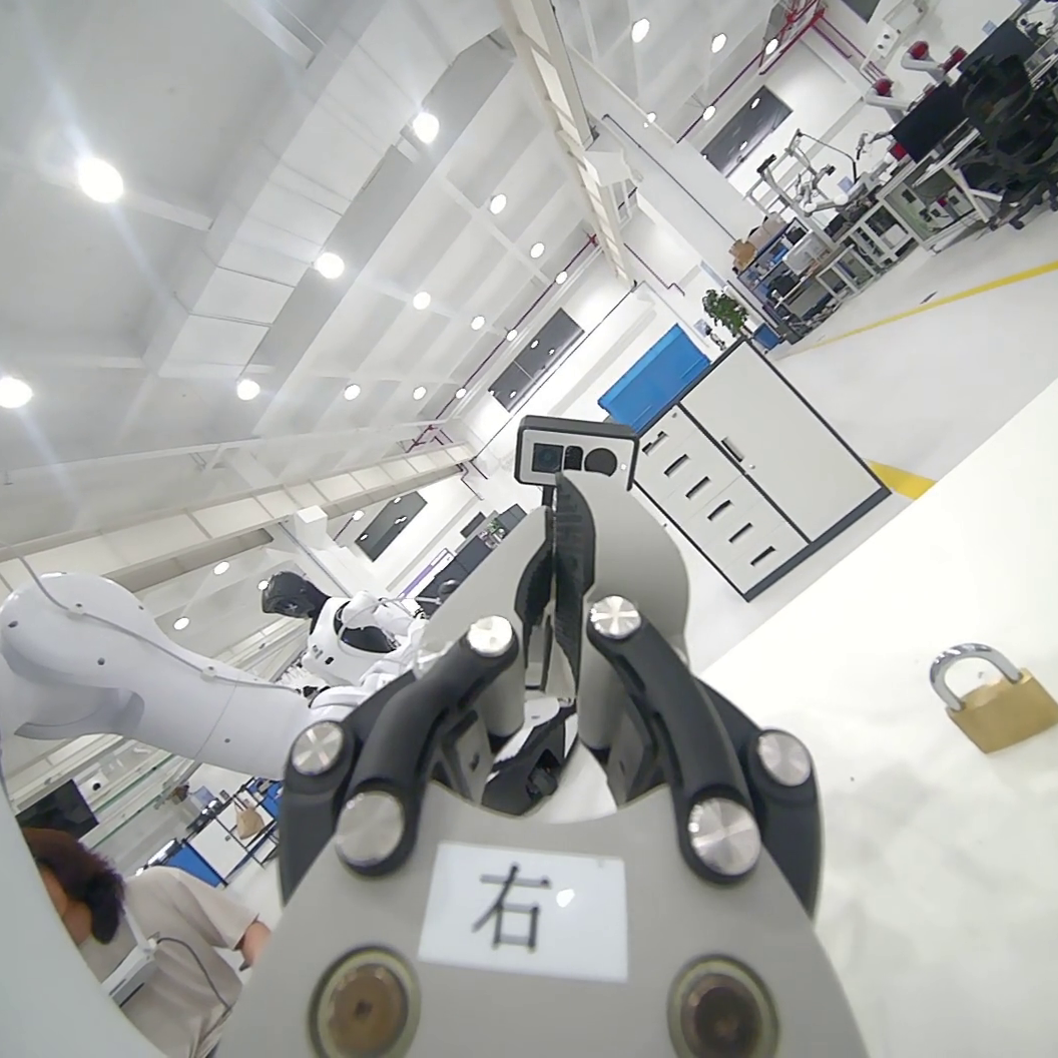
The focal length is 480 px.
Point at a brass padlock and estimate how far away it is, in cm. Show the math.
Pixel: (1010, 710)
Endpoints: (959, 726), (1021, 669)
Apparent span = √((1021 - 959)² + (726 - 669)²) = 84 px
Actual span ≈ 4.2 cm
Distance from the camera = focal length · actual span / apparent span = 480 · 4.2 / 84 = 24.0 cm
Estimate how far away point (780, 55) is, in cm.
577.8
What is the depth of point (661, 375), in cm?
218.5
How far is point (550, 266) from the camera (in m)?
6.90
